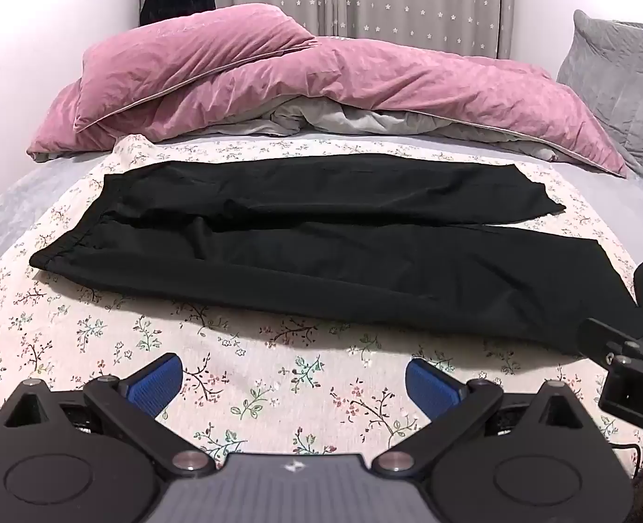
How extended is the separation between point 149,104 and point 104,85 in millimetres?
131

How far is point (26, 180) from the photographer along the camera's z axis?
60.4 cm

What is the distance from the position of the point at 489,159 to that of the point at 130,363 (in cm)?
78.2

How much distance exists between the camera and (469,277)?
0.372 m

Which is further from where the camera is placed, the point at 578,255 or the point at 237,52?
the point at 237,52

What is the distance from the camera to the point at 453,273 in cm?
37.7

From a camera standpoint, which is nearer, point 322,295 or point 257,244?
point 322,295

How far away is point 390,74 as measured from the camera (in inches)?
28.86

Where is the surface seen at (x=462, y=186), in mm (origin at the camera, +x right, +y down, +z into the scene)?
(256, -135, 583)

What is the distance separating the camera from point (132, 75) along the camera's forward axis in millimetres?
650

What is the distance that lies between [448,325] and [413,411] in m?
0.089

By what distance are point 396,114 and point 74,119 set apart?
833 millimetres

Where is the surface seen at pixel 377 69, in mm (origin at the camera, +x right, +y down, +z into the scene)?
(139, -454, 731)

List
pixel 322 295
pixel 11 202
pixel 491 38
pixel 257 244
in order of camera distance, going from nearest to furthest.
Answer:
pixel 322 295 → pixel 257 244 → pixel 11 202 → pixel 491 38

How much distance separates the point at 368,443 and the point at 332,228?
0.915ft

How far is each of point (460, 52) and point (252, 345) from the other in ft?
7.952

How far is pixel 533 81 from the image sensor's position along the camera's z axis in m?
0.768

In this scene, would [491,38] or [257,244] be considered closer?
[257,244]

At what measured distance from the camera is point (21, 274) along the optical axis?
372 mm

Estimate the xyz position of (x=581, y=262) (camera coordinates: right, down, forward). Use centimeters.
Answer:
(39.1, -0.4, 41.5)

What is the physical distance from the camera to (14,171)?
3.273ft

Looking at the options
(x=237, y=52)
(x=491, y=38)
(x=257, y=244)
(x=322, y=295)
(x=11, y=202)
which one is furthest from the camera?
(x=491, y=38)

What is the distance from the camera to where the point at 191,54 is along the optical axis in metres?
0.680
